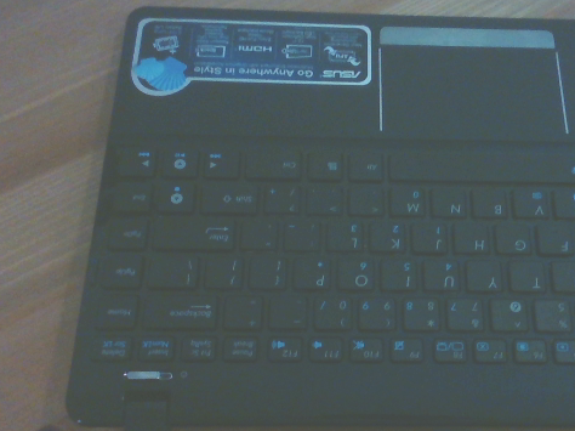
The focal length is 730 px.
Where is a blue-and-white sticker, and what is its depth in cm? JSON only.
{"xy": [250, 55], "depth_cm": 33.1}
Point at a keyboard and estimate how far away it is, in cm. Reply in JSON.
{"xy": [415, 249], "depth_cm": 30.2}
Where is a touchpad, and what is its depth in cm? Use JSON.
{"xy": [471, 91], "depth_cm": 33.0}
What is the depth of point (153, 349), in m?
0.283
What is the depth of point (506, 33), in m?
0.343
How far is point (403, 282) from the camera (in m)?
0.297
